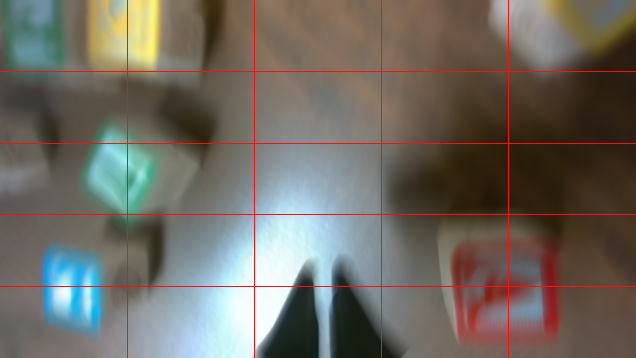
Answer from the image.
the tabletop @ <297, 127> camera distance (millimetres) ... 139
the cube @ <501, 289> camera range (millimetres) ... 100
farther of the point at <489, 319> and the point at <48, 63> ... point at <48, 63>
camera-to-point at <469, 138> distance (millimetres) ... 124
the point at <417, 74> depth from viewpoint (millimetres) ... 125
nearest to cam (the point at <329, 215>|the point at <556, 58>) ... point at <556, 58>
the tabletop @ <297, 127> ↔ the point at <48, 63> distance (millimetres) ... 102
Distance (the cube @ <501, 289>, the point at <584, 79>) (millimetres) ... 78
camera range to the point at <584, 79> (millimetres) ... 113
